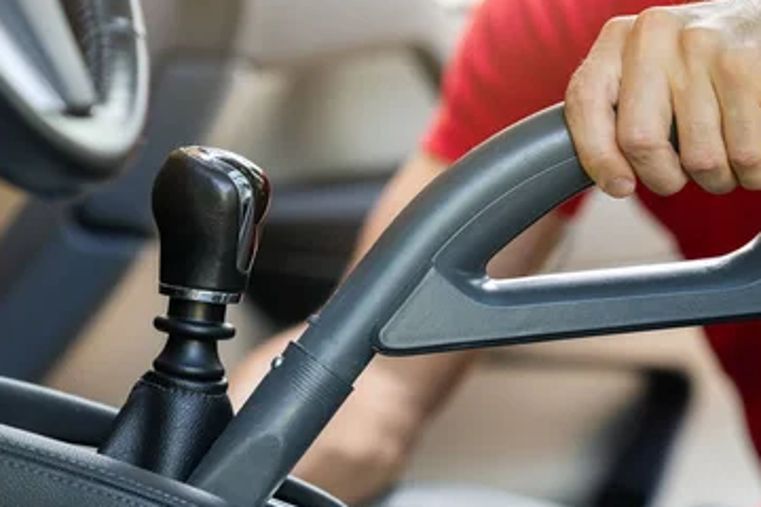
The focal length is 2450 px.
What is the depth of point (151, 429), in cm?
134.8
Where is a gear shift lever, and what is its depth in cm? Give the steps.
Position in the image: (195, 309)
Endpoints: (161, 474), (225, 153)
Apparent span = sqrt((225 - 161)^2 + (474 - 153)^2) = 327 px
Actual span: about 17.9 cm
Depth = focal length * actual span / apparent span = 2450 * 17.9 / 327 = 134.1 cm
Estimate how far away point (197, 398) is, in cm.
135.4
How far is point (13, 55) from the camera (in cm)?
126.0
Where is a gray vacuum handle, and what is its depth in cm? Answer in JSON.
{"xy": [540, 172], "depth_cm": 132.5}
